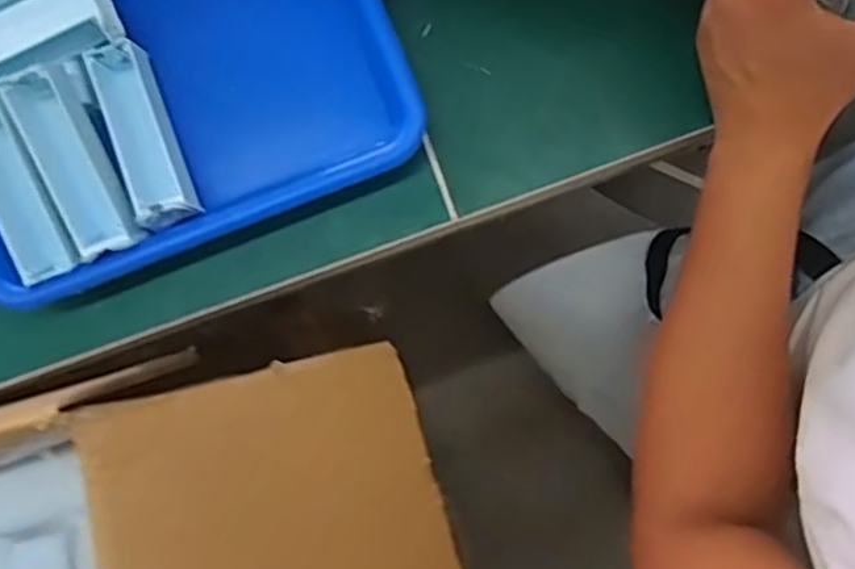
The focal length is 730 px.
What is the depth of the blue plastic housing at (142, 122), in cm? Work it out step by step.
Opposite edges: (107, 43), (173, 224)
True span ≈ 10.5 cm
Span in the image = √((173 - 107)² + (224 - 43)²) = 193 px
Depth = focal length · true span / span in the image = 730 · 10.5 / 193 = 39.7 cm
